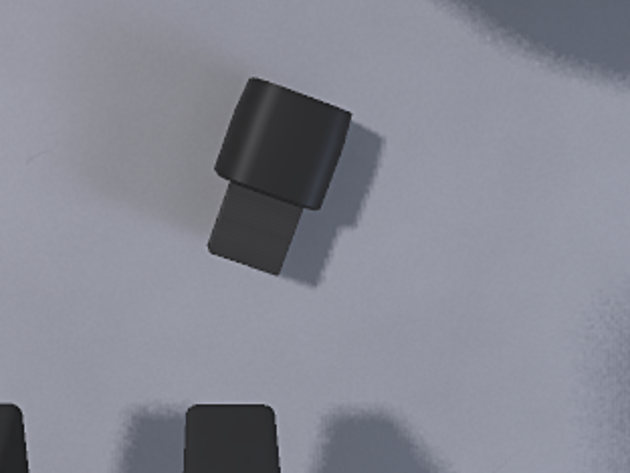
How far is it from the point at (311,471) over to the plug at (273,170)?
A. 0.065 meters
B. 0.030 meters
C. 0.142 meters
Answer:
A. 0.065 meters
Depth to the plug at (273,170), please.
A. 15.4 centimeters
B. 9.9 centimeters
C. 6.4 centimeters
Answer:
A. 15.4 centimeters
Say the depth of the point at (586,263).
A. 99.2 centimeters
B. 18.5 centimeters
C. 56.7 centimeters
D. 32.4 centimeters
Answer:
B. 18.5 centimeters
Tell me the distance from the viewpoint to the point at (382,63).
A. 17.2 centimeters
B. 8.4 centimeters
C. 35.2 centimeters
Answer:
A. 17.2 centimeters
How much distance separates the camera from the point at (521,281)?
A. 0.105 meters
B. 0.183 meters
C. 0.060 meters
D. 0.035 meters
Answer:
B. 0.183 meters
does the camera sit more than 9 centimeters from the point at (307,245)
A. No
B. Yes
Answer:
B. Yes
